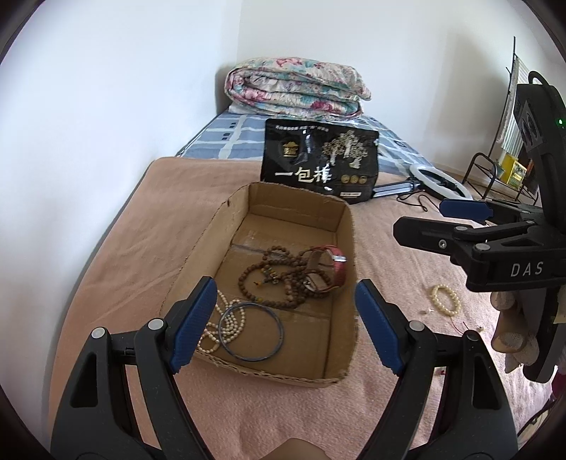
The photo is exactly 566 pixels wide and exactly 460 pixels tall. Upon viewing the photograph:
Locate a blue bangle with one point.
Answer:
(251, 331)

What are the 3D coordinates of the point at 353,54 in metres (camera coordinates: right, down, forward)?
(0.484, -1.166, 1.118)

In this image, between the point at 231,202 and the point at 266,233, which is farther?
the point at 266,233

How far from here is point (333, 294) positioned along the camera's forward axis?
255mm

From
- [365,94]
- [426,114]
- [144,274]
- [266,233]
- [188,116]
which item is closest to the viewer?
[144,274]

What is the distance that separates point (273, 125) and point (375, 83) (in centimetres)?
142.3

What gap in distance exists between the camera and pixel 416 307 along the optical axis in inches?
9.87

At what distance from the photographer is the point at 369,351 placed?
0.20 m

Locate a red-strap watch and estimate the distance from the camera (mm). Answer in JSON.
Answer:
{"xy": [336, 271], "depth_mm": 228}

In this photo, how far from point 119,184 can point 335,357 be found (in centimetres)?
45.6

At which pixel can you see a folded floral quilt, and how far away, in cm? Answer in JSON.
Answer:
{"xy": [297, 88], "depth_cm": 91.7}

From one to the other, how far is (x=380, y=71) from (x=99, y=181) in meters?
1.71

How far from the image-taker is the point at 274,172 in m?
0.37

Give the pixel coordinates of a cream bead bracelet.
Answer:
(446, 300)

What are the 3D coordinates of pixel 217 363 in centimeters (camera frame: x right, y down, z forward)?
(-5.0, 10.6, 13.5)

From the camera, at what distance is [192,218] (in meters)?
0.35

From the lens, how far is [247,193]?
34.3cm

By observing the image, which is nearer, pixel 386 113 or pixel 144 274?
pixel 144 274

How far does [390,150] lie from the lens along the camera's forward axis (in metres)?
0.80

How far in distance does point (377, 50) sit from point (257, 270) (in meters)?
1.66

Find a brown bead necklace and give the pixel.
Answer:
[272,280]

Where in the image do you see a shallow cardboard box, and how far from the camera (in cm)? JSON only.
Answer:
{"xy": [345, 226], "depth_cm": 30.7}

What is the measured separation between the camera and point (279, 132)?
0.35 meters
